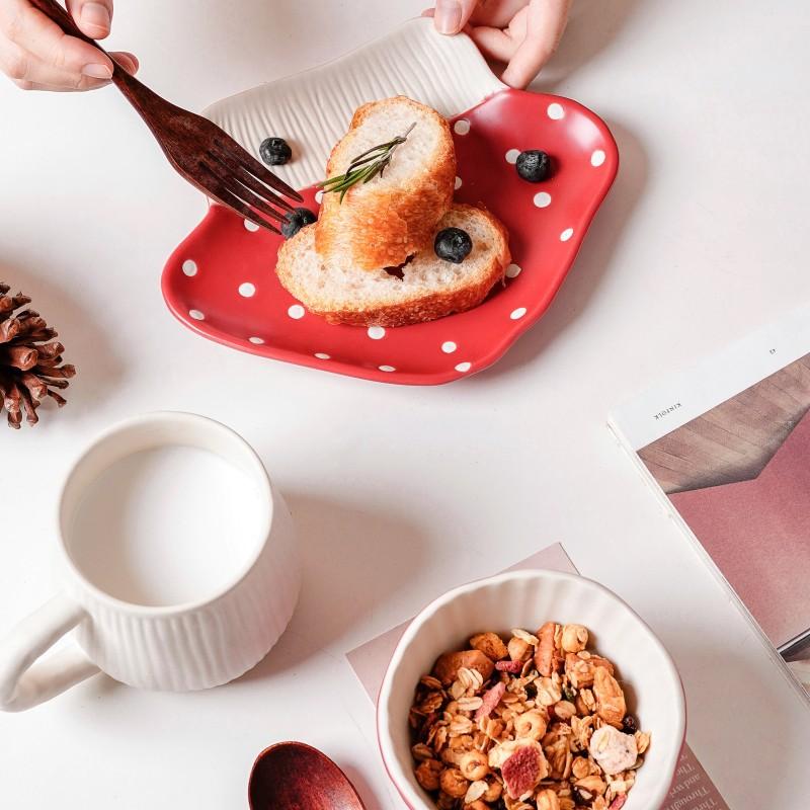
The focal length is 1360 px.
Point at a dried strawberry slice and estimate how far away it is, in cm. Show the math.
Position in the image: (520, 771)
Edges: (511, 798), (531, 746)
Size in pixels = sqrt((531 - 511)^2 + (798 - 746)^2) = 56 px
True size ≈ 2.0 cm
Distance = focal length * true size / size in pixels = 1360 * 2.0 / 56 = 48.6 cm
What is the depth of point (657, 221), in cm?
63.7
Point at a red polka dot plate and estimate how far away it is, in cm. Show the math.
Position in the image: (486, 177)
Edges: (166, 299), (608, 129)
Size in pixels = sqrt((608 - 166)^2 + (299 - 129)^2) = 474 px
True size ≈ 21.7 cm
Distance = focal length * true size / size in pixels = 1360 * 21.7 / 474 = 62.3 cm
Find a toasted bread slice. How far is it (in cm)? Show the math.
Position in the image: (393, 291)
Edges: (290, 291), (508, 262)
Size in pixels = sqrt((508 - 290)^2 + (291 - 262)^2) = 220 px
True size ≈ 9.8 cm
Distance = focal length * true size / size in pixels = 1360 * 9.8 / 220 = 60.6 cm
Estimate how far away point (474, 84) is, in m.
0.645
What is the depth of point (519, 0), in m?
0.655
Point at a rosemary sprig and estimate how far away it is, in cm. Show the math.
Position in the image: (366, 166)
Edges: (324, 190), (415, 125)
Size in pixels = sqrt((415 - 324)^2 + (190 - 125)^2) = 112 px
True size ≈ 5.0 cm
Distance = focal length * true size / size in pixels = 1360 * 5.0 / 112 = 60.7 cm
